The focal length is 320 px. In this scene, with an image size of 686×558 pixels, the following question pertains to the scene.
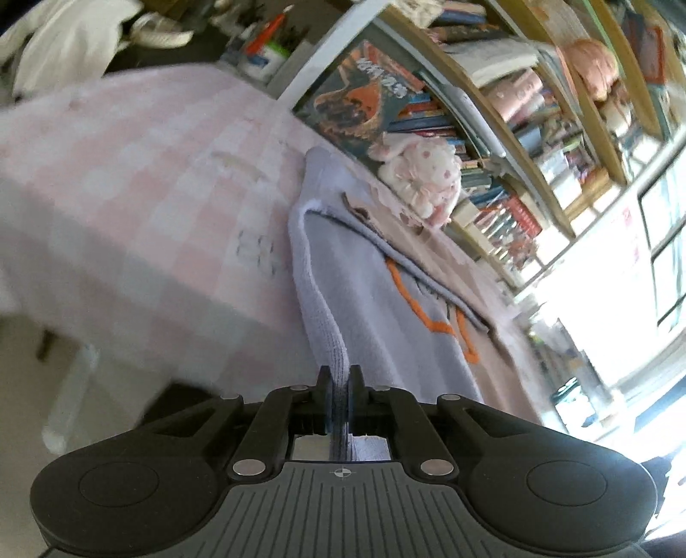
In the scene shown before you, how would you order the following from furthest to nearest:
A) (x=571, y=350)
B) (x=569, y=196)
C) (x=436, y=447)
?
1. (x=569, y=196)
2. (x=571, y=350)
3. (x=436, y=447)

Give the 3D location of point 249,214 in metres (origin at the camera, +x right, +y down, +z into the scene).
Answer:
(-0.073, -0.063, 0.233)

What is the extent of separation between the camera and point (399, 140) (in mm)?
644

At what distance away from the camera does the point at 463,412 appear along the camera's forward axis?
0.270 feet

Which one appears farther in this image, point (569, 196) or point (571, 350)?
point (569, 196)

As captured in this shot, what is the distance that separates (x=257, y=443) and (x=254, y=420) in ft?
0.035

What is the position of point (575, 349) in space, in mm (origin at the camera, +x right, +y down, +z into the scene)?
(557, 127, 618)

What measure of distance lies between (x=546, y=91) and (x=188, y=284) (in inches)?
37.97

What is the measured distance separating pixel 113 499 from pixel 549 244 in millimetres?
1217

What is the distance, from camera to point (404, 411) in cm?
8.4

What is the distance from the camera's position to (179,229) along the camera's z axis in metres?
0.170

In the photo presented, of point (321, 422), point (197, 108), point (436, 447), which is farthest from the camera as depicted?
point (197, 108)

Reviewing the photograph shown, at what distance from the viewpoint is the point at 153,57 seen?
0.285 meters

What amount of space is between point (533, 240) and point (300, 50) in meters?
0.900

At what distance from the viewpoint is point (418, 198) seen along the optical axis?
67.2 cm

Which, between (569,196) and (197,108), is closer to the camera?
(197,108)

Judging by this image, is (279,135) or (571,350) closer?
(279,135)

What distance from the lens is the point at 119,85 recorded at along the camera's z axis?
0.706ft

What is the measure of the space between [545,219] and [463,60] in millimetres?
616

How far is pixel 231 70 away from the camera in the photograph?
54.0cm

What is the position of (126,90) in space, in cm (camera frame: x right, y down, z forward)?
(-22.1, -21.0, 21.8)

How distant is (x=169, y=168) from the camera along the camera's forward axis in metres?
0.199

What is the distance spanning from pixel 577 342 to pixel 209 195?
0.815m
